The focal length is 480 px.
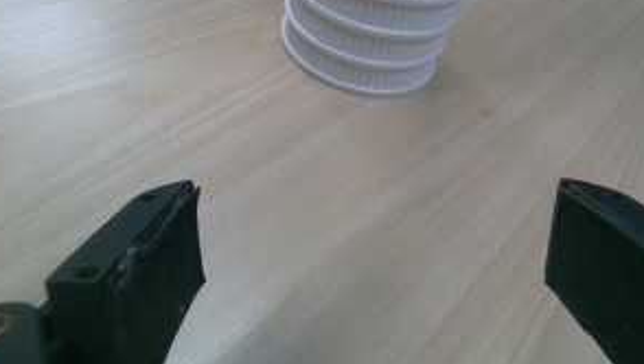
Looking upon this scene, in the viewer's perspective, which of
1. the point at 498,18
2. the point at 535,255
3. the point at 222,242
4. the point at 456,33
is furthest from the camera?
the point at 498,18

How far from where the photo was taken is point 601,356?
15.3cm

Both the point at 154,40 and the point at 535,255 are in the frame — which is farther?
the point at 154,40

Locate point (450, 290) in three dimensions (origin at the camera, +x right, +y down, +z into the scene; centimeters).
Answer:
(4.3, 3.6, 15.8)

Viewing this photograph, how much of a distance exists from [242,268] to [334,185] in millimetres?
49

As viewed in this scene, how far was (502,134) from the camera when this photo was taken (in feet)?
0.710

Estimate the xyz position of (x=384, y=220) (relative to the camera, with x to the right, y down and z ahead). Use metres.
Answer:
(0.023, 0.014, 0.172)

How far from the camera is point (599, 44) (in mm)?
295

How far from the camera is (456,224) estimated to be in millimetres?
177

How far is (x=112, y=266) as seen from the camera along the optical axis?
0.220 ft

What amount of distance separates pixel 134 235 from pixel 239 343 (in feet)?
0.231

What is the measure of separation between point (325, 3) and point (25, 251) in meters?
0.137

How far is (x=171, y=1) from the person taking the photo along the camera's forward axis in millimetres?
234

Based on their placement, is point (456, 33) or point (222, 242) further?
point (456, 33)

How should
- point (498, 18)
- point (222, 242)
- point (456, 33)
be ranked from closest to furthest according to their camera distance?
point (222, 242) < point (456, 33) < point (498, 18)

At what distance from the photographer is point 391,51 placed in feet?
0.651

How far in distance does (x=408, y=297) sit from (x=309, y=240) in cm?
3.7

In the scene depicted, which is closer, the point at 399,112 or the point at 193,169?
the point at 193,169

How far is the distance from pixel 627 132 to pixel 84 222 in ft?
0.818

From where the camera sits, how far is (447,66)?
0.800 feet

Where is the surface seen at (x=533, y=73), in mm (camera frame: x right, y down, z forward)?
(115, -59, 256)

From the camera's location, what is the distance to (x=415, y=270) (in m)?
0.161

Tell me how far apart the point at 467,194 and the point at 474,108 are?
2.21 inches
